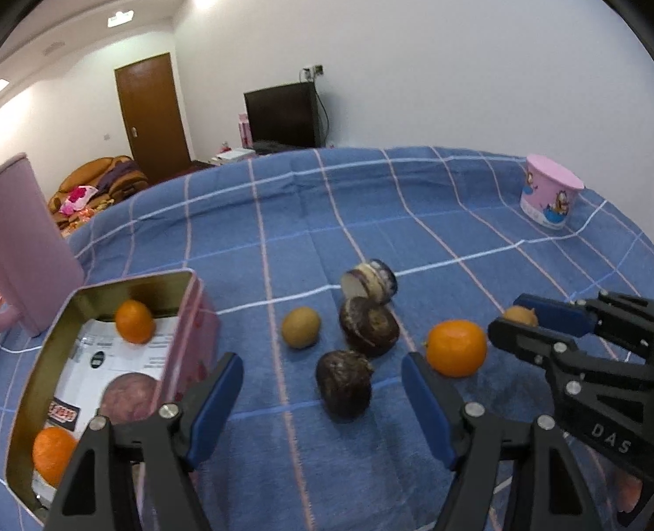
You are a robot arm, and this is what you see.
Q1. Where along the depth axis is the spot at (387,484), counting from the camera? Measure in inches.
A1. roughly 3.9 inches

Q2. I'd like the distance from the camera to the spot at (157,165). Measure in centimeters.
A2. roughly 334.5 centimeters

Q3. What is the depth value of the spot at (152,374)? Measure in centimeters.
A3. roughly 15.4 centimeters

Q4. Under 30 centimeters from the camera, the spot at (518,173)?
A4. no

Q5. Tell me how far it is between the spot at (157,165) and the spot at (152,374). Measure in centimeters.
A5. roughly 437.9 centimeters

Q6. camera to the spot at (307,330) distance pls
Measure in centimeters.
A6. roughly 16.6 centimeters

